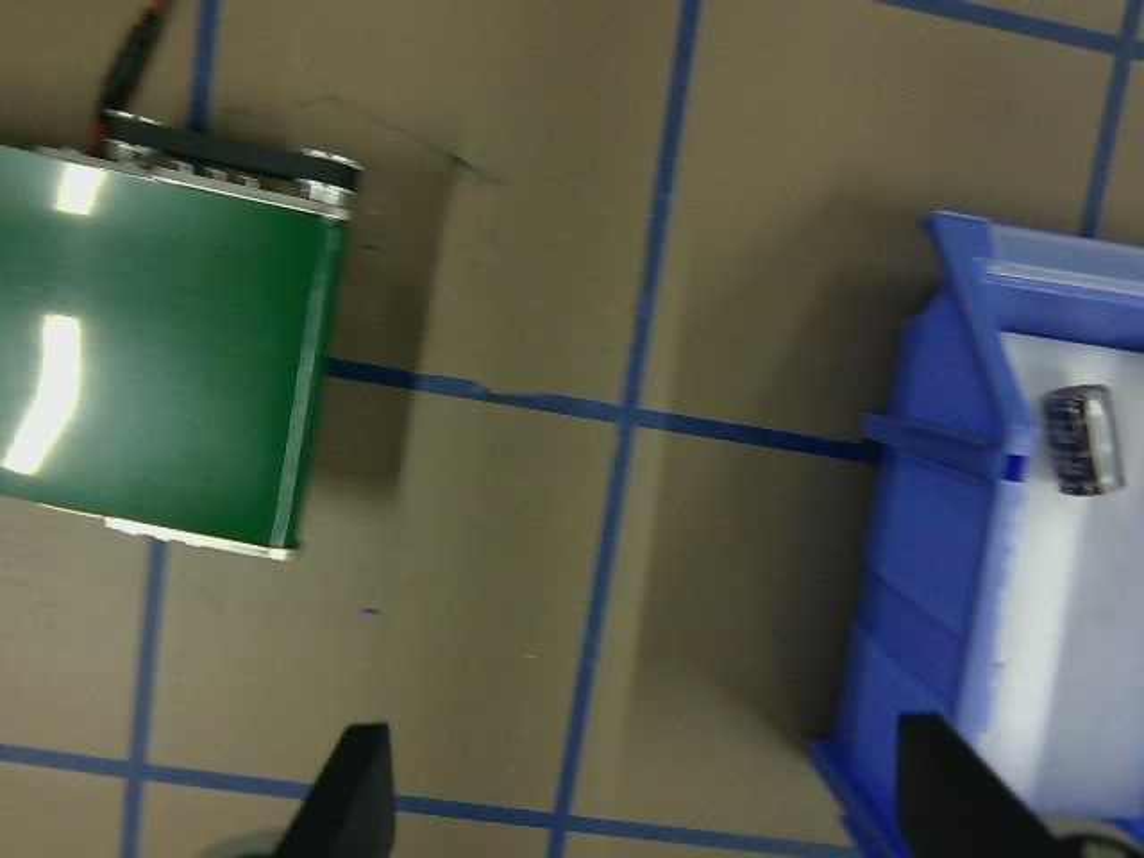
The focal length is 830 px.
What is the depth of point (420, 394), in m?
0.442
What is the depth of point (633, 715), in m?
0.475
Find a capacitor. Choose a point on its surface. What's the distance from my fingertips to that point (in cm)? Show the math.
Where the fingertips would meet: pixel (638, 734), depth ≈ 16.0 cm
Capacitor: pixel (1084, 438), depth ≈ 45.0 cm
Forward = object depth − fingertip depth = 45.0 − 16.0 = 29.0 cm
Right of the fingertips ≈ 26.3 cm
Down from the fingertips ≈ -5.2 cm
Total distance = √(forward² + right² + down²) = √(29.0² + 26.3² + (-5.2)²) = 39.5 cm
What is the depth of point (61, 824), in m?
0.462
